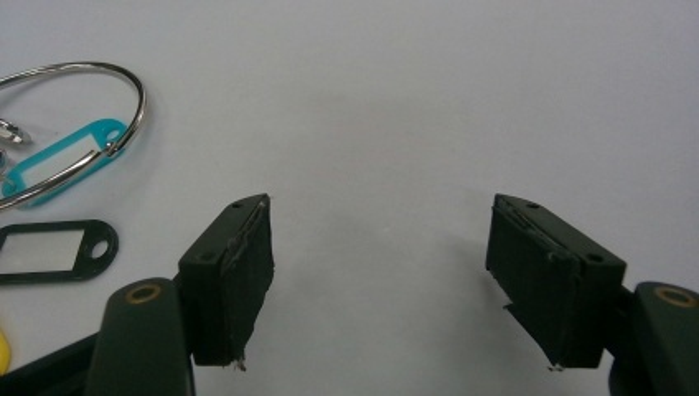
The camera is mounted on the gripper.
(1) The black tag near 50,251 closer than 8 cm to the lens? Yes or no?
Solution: no
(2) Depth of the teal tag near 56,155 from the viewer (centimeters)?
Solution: 14.2 cm
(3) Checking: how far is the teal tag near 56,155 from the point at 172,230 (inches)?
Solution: 2.5 in
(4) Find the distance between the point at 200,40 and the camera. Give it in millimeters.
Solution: 170 mm
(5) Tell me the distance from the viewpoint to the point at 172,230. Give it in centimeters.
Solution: 12.7 cm
